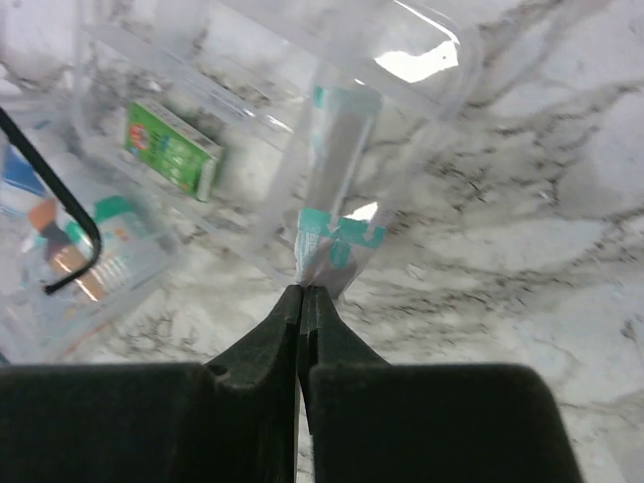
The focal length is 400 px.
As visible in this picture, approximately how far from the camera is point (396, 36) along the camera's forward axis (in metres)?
0.17

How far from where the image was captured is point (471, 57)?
0.16 m

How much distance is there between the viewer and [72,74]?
0.889ft

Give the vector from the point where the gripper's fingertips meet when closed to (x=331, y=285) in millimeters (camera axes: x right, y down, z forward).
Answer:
(10, -2, 0)

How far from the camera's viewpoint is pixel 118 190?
28.4 centimetres

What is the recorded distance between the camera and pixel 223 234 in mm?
267

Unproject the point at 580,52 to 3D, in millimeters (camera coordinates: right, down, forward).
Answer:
(97, -72, 147)

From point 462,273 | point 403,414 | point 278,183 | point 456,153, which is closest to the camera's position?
point 403,414

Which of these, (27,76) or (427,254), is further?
(27,76)

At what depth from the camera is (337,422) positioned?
0.03 m

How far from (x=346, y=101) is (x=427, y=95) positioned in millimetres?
36

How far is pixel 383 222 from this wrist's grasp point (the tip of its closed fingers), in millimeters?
79

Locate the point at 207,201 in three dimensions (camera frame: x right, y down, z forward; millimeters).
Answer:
(-72, -26, 245)

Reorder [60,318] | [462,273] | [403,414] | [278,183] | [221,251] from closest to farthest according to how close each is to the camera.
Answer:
[403,414], [462,273], [278,183], [221,251], [60,318]

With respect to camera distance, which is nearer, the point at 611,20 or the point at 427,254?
the point at 611,20

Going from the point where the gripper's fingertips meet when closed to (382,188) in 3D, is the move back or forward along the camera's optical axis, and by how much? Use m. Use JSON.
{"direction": "forward", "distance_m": 0.055}

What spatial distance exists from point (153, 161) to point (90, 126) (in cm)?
9.0

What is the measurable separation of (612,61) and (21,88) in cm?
37.7

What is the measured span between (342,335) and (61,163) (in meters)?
0.27

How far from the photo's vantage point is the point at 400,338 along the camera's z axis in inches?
9.30

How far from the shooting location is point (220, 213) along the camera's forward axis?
0.26 m

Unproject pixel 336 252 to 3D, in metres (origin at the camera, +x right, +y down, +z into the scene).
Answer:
(0.005, 0.003, 0.144)

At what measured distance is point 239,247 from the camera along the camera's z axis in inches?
10.43

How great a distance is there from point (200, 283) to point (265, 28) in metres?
0.18

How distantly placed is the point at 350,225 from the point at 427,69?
3.35 inches

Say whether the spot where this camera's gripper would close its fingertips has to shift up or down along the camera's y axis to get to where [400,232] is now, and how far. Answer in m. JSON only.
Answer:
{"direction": "up", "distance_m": 0.024}
